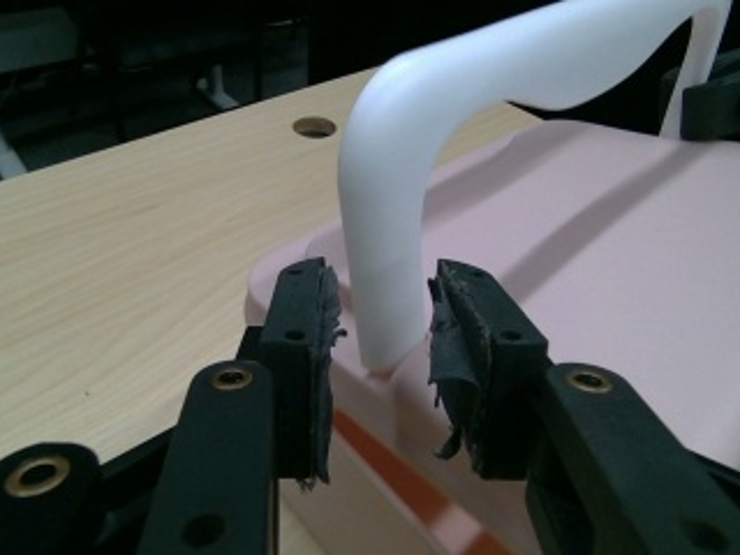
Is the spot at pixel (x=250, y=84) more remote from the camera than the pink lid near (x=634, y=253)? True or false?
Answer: true
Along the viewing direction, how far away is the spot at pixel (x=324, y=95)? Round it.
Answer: Looks like 62 centimeters.
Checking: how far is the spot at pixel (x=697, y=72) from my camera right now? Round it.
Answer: Roughly 22 centimeters from the viewpoint.
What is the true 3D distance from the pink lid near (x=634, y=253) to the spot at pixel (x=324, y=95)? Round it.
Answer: Straight line: 53 centimeters.
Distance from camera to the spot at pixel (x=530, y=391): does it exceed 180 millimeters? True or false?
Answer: false
